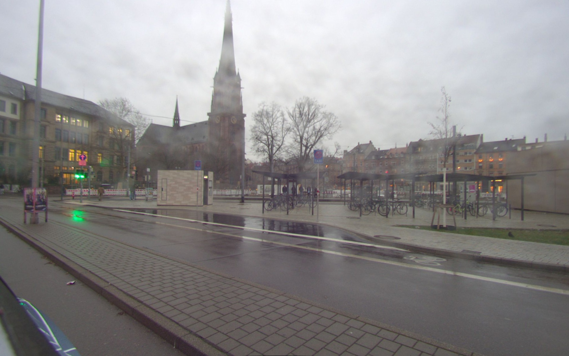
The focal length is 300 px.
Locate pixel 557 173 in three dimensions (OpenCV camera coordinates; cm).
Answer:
(1866, -20, 1986)

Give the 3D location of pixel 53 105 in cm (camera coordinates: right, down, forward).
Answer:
(-5365, -1649, 7004)

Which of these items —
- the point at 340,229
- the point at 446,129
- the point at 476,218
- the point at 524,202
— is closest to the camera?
the point at 340,229

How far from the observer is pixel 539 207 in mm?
21454

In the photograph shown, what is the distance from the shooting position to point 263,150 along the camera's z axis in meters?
63.5

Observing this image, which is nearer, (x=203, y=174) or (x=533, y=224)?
(x=533, y=224)

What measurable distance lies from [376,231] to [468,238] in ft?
9.19

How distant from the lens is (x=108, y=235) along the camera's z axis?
903 centimetres

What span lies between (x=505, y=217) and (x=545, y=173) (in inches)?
255

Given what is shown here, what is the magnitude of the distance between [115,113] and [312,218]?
62935mm

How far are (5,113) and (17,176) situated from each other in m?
13.5

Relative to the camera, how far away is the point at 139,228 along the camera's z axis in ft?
34.9

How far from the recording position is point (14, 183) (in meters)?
58.4

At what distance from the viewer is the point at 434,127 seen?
1265cm

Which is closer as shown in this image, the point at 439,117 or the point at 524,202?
the point at 439,117

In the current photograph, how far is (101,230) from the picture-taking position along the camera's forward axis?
10.0 m

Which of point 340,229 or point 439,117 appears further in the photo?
point 439,117

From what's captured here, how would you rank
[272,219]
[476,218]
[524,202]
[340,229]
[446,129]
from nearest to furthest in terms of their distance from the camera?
1. [340,229]
2. [446,129]
3. [272,219]
4. [476,218]
5. [524,202]

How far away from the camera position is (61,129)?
7093cm

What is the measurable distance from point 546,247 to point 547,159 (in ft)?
58.0

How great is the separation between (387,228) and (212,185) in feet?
56.5

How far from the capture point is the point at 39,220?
11862mm

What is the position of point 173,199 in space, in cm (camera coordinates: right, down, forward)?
(-842, 172, 2341)
